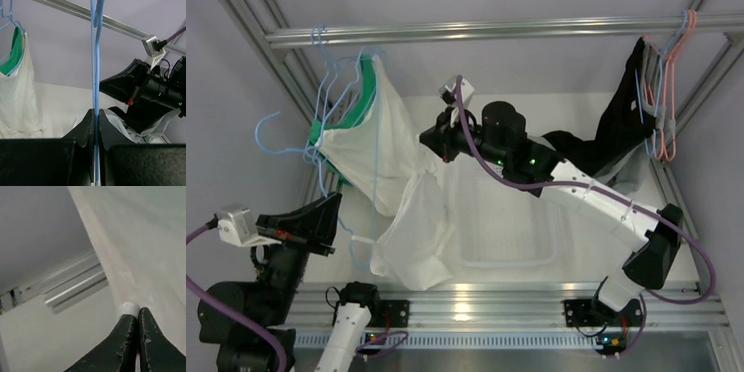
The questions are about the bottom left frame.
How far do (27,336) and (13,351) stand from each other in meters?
0.03

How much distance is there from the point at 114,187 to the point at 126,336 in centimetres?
26.1

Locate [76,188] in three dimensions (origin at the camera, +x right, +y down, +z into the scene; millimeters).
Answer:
(-16, -91, 351)

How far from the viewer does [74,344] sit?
589 millimetres

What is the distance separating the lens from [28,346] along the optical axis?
61.5 centimetres

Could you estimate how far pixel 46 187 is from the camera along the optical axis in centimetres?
63.6

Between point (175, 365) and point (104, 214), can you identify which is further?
point (104, 214)

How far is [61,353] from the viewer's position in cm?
58.5

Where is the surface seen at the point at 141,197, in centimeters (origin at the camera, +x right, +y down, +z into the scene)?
(5.1, -8.6, 35.7)

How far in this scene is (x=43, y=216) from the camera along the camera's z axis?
675 mm

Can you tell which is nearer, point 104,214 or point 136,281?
point 104,214

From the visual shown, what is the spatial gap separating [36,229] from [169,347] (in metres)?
0.61

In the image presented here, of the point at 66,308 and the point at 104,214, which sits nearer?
the point at 104,214

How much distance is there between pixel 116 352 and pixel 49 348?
1.692ft

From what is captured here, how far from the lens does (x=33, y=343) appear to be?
616mm

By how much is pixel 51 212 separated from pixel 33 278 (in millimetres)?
146

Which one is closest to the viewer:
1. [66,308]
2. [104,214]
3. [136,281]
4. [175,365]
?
[175,365]

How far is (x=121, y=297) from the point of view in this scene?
0.44 m

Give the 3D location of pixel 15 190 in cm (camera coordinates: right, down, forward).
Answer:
(-13.2, -15.4, 61.8)

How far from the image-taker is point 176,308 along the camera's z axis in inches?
17.20

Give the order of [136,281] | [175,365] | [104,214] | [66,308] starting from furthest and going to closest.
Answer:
[66,308] → [136,281] → [104,214] → [175,365]

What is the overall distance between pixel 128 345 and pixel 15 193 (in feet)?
1.85

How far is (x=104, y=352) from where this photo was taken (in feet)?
0.32
